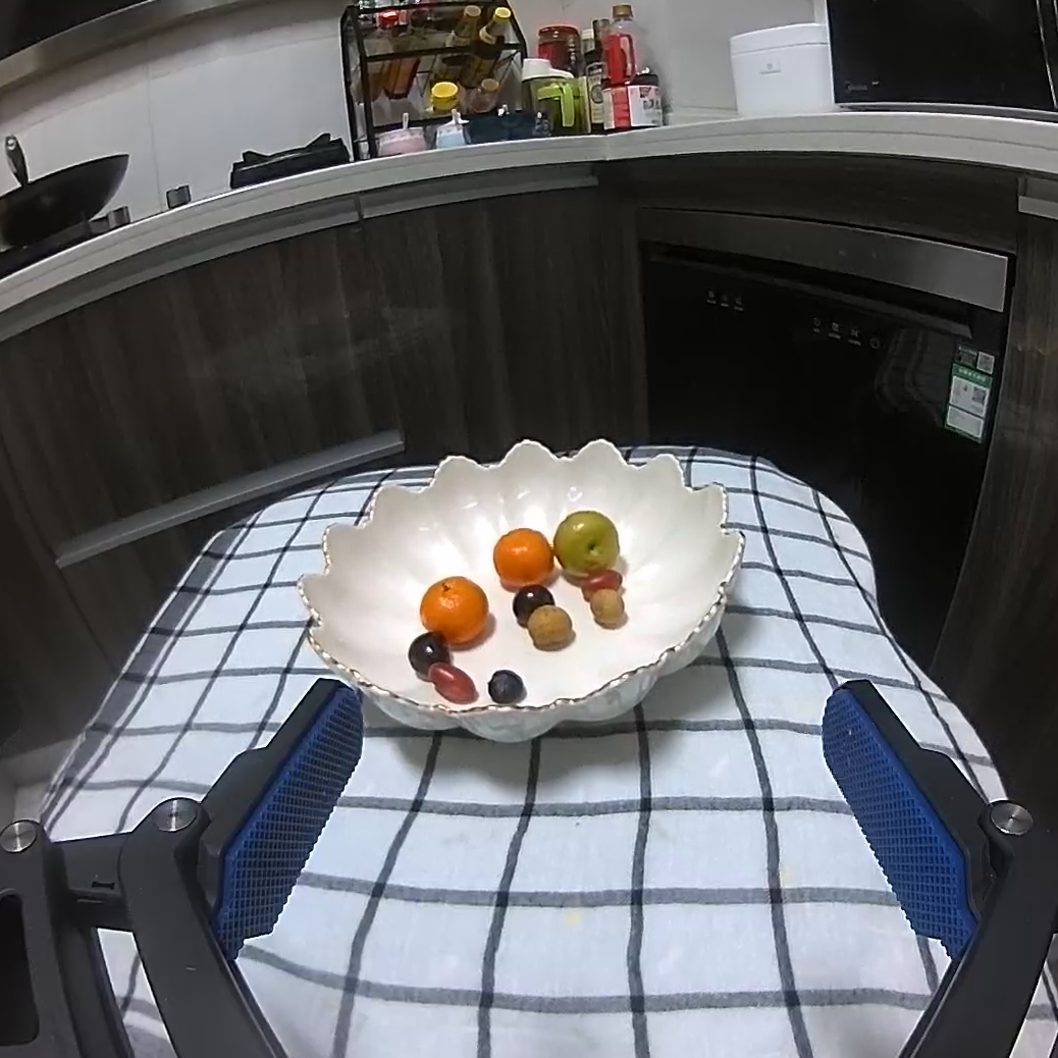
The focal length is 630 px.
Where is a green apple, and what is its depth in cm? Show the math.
Location: (585, 540)
Edge pixels: (555, 551), (617, 532)
Span in pixels = sqrt((617 - 555)^2 + (551 - 532)^2) = 65 px
Real span ≈ 4.5 cm
Distance = focal length * real span / span in pixels = 630 * 4.5 / 65 = 43.6 cm
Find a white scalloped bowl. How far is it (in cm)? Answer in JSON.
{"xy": [682, 559], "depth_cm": 42.8}
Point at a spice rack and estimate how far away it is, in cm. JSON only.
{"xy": [370, 34], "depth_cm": 87.1}
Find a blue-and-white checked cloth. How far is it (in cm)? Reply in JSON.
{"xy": [642, 917], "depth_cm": 23.3}
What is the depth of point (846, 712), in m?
0.100
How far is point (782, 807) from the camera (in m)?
0.274
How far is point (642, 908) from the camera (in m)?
0.237
